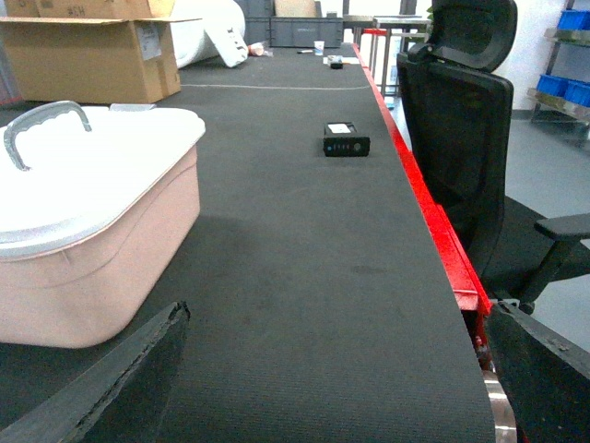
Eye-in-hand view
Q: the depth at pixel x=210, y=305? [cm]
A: around 41.1 centimetres
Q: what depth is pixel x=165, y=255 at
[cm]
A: around 44.5 centimetres
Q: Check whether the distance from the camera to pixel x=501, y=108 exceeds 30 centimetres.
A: yep
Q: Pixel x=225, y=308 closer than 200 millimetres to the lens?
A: nope
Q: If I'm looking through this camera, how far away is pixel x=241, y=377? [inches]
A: around 13.3 inches
